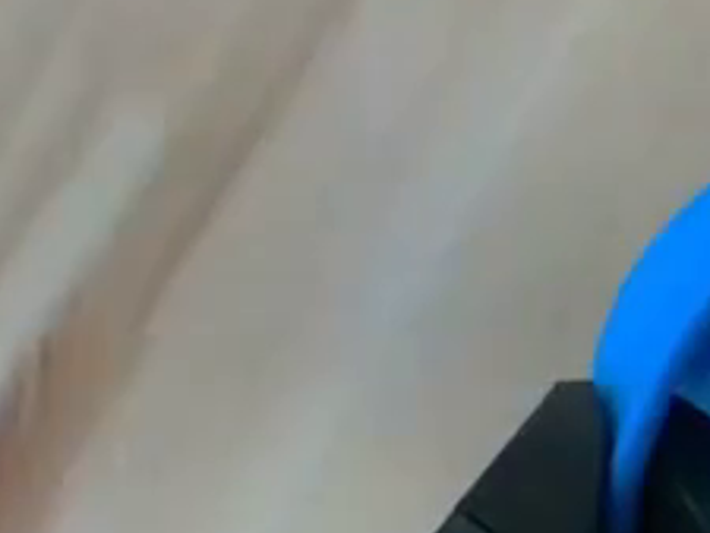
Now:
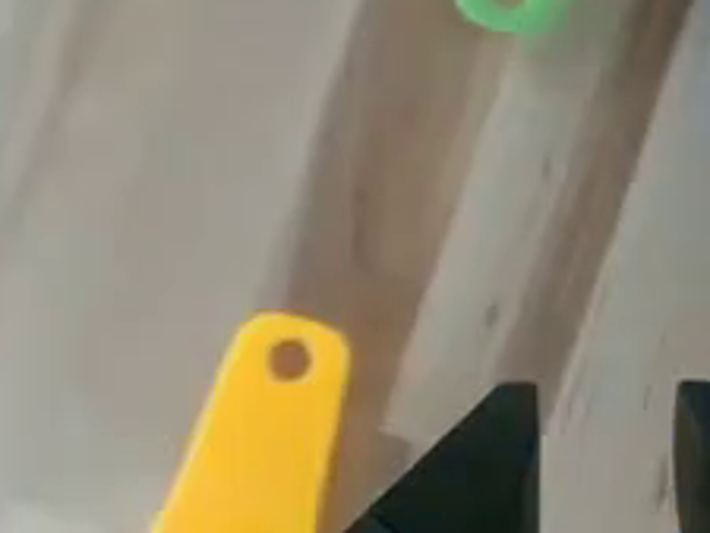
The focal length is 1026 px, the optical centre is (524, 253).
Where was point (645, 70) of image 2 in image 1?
out of view
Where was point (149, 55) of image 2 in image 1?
out of view
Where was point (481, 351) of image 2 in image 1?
out of view
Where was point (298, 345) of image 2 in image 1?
out of view
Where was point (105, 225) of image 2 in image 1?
out of view
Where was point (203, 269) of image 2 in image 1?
out of view
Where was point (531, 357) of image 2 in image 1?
out of view
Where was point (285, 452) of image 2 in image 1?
out of view
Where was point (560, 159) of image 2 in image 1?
out of view
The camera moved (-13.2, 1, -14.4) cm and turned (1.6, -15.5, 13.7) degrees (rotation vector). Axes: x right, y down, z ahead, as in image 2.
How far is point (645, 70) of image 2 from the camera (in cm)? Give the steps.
Match in image 1: out of view, so can't triangulate
Depth ≈ 29.3 cm
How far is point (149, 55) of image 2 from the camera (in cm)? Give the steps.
Match in image 1: out of view, so can't triangulate
Depth ≈ 27.8 cm
